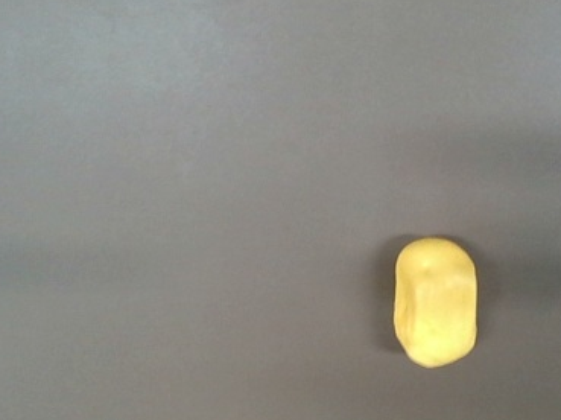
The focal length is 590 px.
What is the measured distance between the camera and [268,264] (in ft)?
1.433

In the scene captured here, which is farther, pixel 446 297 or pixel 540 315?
pixel 540 315

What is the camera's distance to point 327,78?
0.407m

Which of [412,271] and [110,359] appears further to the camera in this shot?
[110,359]

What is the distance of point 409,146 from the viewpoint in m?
0.409

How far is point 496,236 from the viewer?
16.21 inches

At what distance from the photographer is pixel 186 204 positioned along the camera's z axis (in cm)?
43.6

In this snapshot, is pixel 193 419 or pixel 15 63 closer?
pixel 15 63

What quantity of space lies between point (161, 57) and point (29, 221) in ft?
0.514

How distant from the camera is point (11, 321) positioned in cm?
47.1

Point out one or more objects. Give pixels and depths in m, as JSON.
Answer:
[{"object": "potato", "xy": [435, 300], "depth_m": 0.373}]

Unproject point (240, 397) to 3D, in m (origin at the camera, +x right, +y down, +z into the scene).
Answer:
(-0.030, 0.147, 0.460)

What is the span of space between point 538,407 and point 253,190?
275 mm

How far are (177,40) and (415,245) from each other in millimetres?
214

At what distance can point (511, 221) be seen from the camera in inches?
16.09

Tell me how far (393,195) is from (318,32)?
0.401 feet

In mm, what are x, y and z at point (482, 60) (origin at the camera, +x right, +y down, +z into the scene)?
(137, -101, 391)

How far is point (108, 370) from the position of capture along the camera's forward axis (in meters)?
0.468
